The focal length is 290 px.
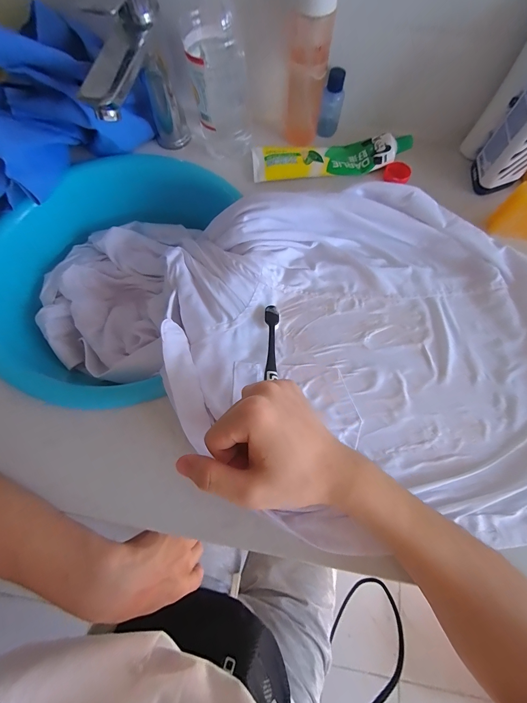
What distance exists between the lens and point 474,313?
32.5cm

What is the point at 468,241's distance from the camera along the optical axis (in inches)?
12.93

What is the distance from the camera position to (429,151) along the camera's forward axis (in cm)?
42.5

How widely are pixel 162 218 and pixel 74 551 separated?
42.8 centimetres

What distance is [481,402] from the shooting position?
294 mm

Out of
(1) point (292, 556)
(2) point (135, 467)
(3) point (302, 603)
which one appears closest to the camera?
(1) point (292, 556)

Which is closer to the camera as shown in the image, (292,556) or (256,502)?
(256,502)

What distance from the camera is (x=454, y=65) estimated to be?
0.364 m

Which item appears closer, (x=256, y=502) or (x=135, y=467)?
(x=256, y=502)

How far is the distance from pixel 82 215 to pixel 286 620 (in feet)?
2.225

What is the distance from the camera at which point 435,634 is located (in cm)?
78.2

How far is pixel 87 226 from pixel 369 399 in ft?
1.481

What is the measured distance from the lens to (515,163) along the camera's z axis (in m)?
0.345

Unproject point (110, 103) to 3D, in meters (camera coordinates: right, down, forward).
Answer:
(-0.141, -0.228, 0.268)

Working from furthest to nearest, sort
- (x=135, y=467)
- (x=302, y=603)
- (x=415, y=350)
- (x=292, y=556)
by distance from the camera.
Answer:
(x=302, y=603), (x=415, y=350), (x=135, y=467), (x=292, y=556)

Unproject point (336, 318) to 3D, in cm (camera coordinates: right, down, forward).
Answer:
(8.2, -3.8, 32.9)

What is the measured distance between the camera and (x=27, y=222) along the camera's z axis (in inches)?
15.08

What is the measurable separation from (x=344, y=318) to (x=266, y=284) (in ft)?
0.314

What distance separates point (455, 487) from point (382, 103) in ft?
1.614

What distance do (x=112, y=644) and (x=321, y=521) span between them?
22.5 cm

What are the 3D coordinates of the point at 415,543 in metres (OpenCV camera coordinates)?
(0.106, 0.134, 0.204)

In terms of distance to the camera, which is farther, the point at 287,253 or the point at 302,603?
the point at 302,603

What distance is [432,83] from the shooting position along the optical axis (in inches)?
15.03
